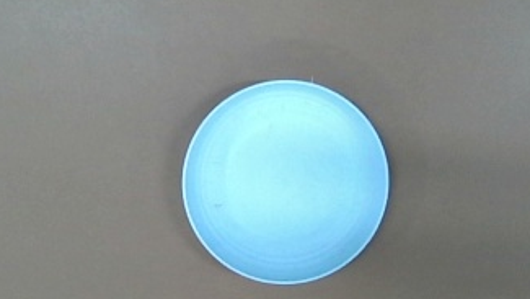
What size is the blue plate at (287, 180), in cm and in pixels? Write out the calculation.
Physical span ≈ 20.2 cm
Opposite edges: (181, 182), (390, 182)
Span in the image = 390 − 181 = 209 px
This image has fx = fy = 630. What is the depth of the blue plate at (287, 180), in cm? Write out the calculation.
Depth = focal length × physical span ÷ span in the image = 630 × 20.2 ÷ 209 = 60.9 cm
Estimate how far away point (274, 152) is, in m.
0.62
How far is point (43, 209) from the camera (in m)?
0.63
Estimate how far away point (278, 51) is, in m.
0.62
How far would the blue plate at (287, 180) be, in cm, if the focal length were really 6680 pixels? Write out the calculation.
Depth = focal length × physical span ÷ span in the image = 6680 × 20.2 ÷ 209 = 645.6 cm
